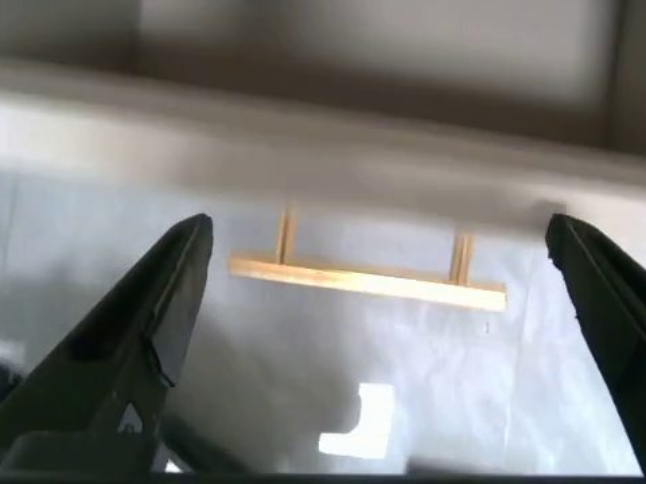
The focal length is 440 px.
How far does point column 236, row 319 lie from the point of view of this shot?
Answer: Roughly 64.8 cm.
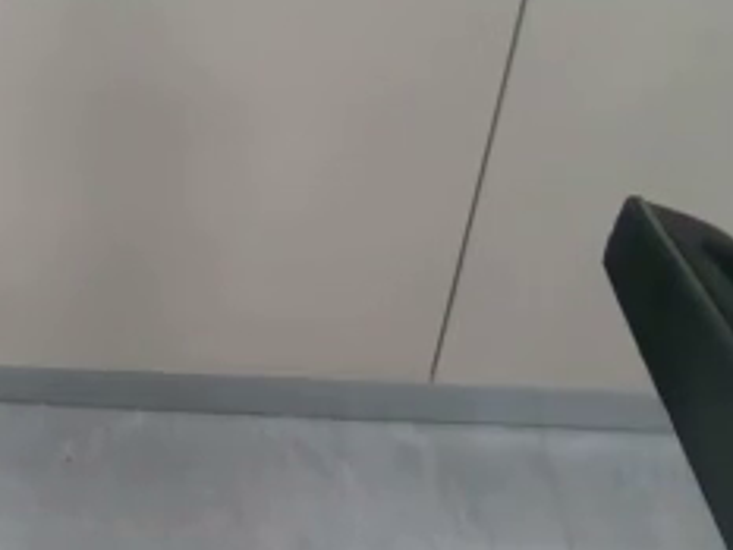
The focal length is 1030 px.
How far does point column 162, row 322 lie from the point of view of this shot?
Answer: Roughly 75.4 cm.
